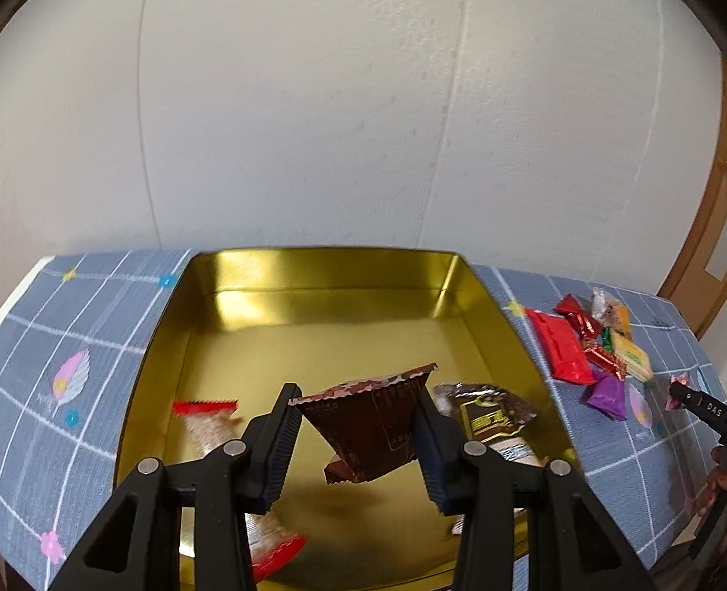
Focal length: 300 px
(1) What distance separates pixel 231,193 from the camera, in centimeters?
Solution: 35.4
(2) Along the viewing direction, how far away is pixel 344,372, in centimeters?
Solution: 23.9
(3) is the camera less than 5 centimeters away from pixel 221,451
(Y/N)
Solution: N.
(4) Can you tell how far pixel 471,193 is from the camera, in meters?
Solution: 0.375
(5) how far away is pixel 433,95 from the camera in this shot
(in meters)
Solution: 0.290
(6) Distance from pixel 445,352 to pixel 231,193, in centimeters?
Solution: 32.9
